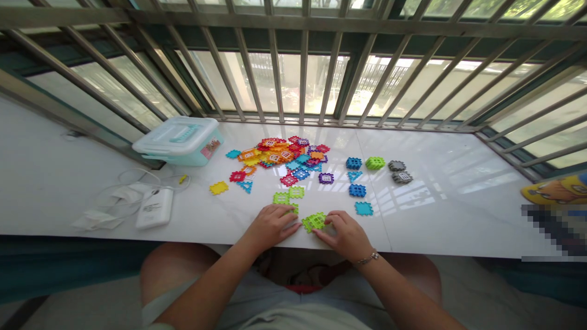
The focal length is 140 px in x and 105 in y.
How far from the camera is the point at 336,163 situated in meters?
1.131

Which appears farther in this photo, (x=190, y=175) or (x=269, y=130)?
(x=269, y=130)

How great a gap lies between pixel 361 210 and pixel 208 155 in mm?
602

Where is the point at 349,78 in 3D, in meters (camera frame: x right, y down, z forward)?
(0.223, -0.451, 0.565)

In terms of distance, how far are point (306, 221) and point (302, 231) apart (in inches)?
1.32

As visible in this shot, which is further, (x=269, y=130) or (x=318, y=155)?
(x=269, y=130)

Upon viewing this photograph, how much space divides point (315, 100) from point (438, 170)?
6.892 metres

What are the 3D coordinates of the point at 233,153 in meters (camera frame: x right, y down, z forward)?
(-0.239, -0.061, 0.604)

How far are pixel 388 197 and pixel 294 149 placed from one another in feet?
3.247

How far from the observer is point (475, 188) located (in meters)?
0.819

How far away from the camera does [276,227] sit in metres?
0.341

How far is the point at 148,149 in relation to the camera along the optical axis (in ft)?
1.493

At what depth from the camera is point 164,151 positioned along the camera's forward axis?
450mm

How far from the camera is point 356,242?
0.309 metres

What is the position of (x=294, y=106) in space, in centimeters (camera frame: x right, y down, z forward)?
(5.2, -208.1, 398.1)

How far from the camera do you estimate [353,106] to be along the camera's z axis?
3695 millimetres

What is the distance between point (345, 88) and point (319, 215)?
665mm

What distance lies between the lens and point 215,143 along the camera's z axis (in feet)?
1.985

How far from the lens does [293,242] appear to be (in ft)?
1.202

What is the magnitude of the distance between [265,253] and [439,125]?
1.288 m
